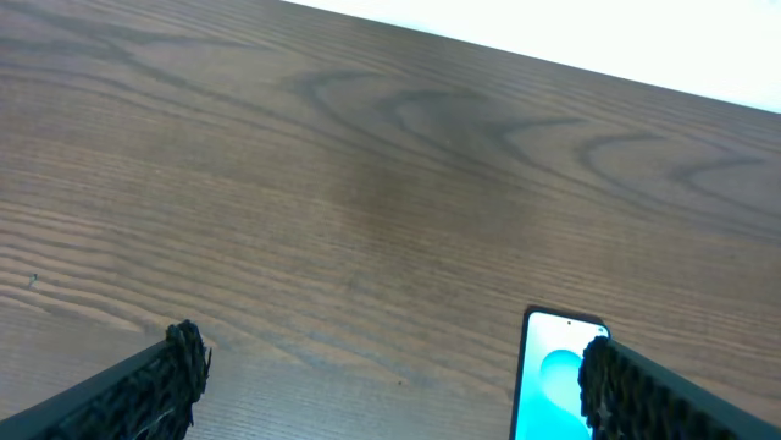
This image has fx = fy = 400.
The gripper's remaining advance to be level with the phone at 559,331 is 8 in.
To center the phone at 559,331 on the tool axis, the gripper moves 6 in right and 6 in down.
